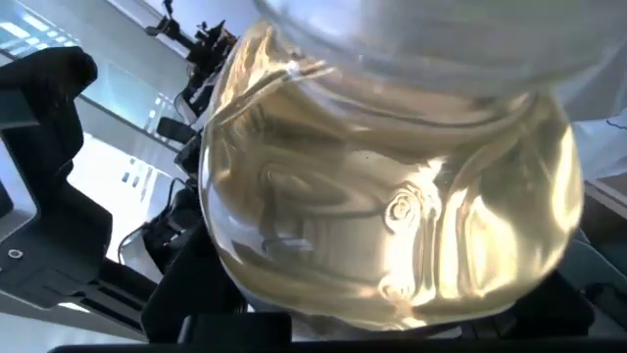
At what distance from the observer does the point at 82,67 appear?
26.6 cm

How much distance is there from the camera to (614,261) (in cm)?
91.1

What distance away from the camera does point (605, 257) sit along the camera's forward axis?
0.927 metres
